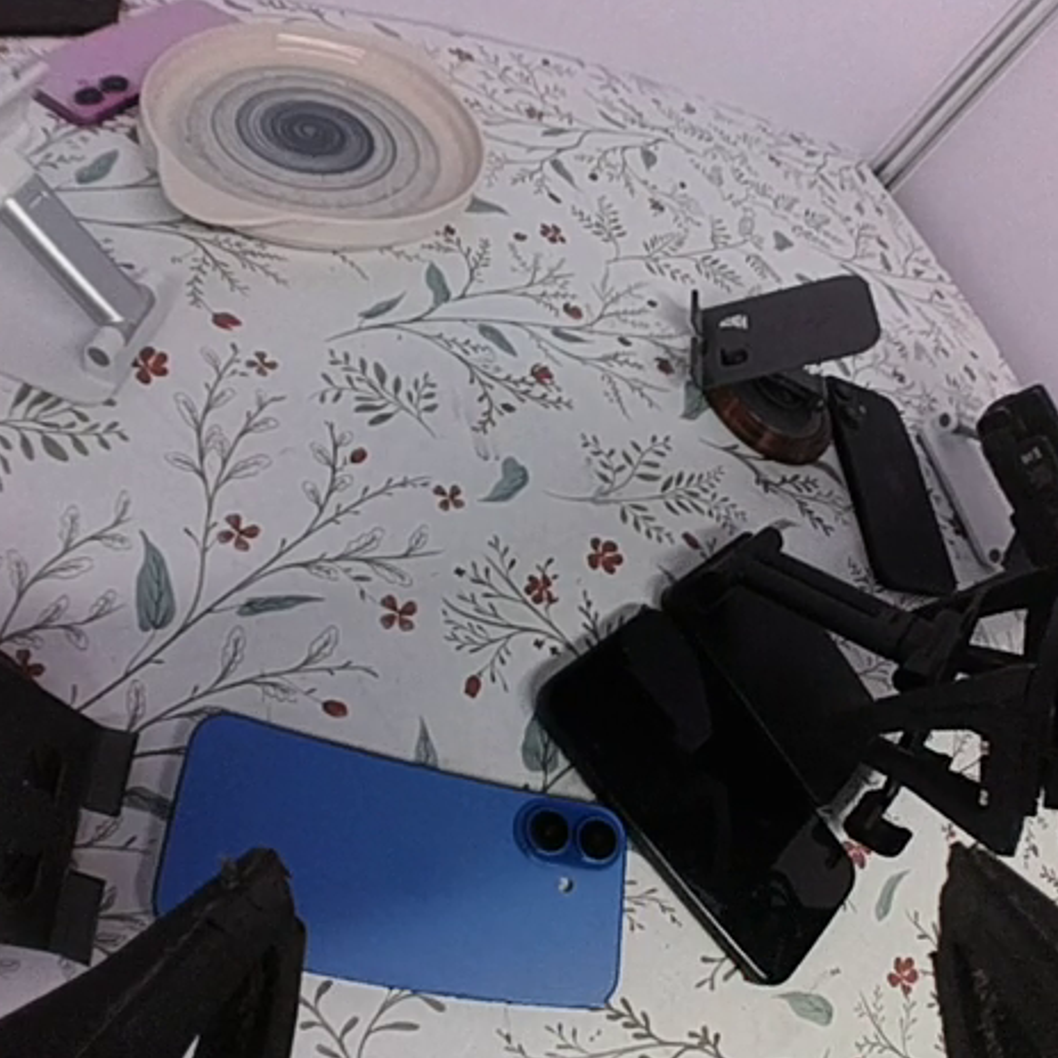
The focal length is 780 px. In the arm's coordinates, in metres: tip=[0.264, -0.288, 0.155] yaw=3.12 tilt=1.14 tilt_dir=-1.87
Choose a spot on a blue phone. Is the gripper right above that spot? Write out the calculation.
Blue phone: at (443, 883)
Where the gripper would land: (370, 936)
Offset right in the picture ≈ 0.021 m
Offset up in the picture ≈ 0.019 m
Picture right, in the arm's axes = (cos(yaw), sin(yaw)) = (cos(3.12), sin(3.12)) = (-1.000, 0.022)
Picture up, in the arm's axes = (-sin(yaw), cos(yaw)) = (-0.022, -1.000)
Move = offset right * picture right + offset up * picture up = 0.021 * (-1.000, 0.022) + 0.019 * (-0.022, -1.000) = (-0.021, -0.019) m
Goal = tip + move = (0.264, -0.288) + (-0.021, -0.019) = (0.243, -0.307) m
Length of the move = sqrt((-0.021)^2 + (-0.019)^2) = 0.028 m
Lined up (within 0.02 m)? 0.028 >= 0.02, so no
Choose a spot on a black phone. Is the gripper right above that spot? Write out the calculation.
Black phone: at (639, 712)
Where the gripper would land: (370, 936)
Offset right in the picture ≈ 0.089 m
Offset up in the picture ≈ 0.089 m
Picture right, in the arm's axes = (cos(yaw), sin(yaw)) = (cos(3.12), sin(3.12)) = (-1.000, 0.022)
Picture up, in the arm's axes = (-sin(yaw), cos(yaw)) = (-0.022, -1.000)
Move = offset right * picture right + offset up * picture up = 0.089 * (-1.000, 0.022) + 0.089 * (-0.022, -1.000) = (-0.091, -0.087) m
Goal = tip + move = (0.264, -0.288) + (-0.091, -0.087) = (0.173, -0.375) m
Length of the move = sqrt((-0.091)^2 + (-0.087)^2) = 0.126 m
Lined up (within 0.02 m)? 0.126 >= 0.02, so no
